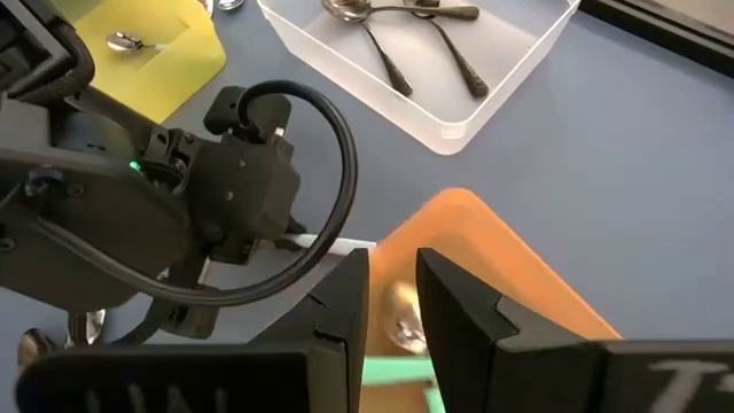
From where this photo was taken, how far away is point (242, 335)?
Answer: 12.3 inches
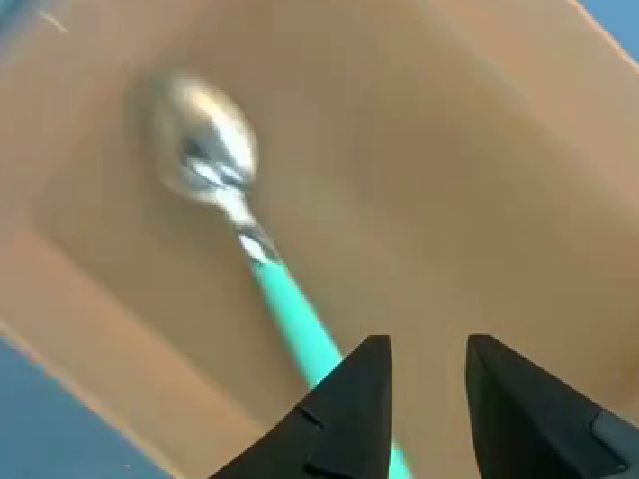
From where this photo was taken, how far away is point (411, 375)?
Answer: 9.4 inches
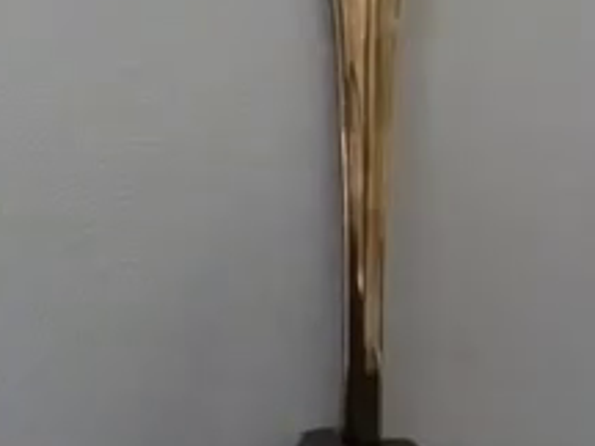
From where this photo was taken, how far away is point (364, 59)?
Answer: 3.9 inches
